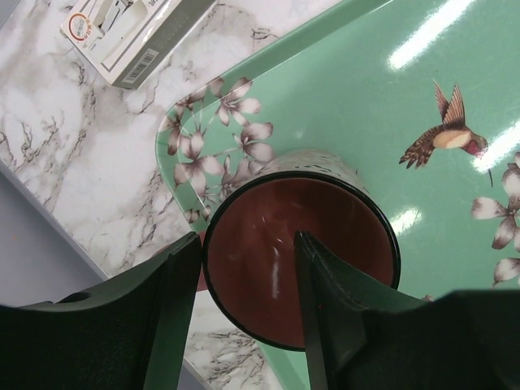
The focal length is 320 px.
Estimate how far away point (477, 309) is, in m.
0.03
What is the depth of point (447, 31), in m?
0.21
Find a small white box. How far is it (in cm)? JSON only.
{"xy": [130, 36], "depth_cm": 21.6}
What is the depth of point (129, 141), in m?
0.27
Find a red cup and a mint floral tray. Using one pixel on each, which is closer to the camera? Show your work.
Red cup: at (268, 284), depth ≈ 16.7 cm
Mint floral tray: at (357, 97), depth ≈ 22.9 cm
Compare the depths: 16.7 < 22.9
Answer: red cup
